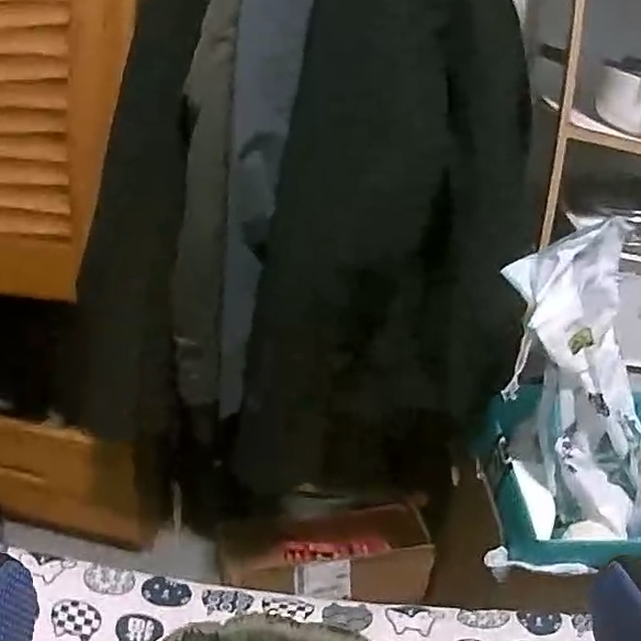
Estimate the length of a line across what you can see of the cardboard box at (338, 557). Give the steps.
Physical size ≈ 29.9 cm
Opposite edges: (220, 564), (433, 552)
Apparent size = √((433 − 220)² + (564 − 552)²) = 213 px
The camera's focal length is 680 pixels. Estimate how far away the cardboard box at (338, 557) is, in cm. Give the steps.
Depth = focal length × physical size / apparent size = 680 × 29.9 / 213 = 95.5 cm
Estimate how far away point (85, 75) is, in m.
0.65
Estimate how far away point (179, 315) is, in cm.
69.6
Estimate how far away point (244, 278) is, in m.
0.66
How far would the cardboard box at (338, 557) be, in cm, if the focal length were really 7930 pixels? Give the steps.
Depth = focal length × physical size / apparent size = 7930 × 29.9 / 213 = 1113.2 cm
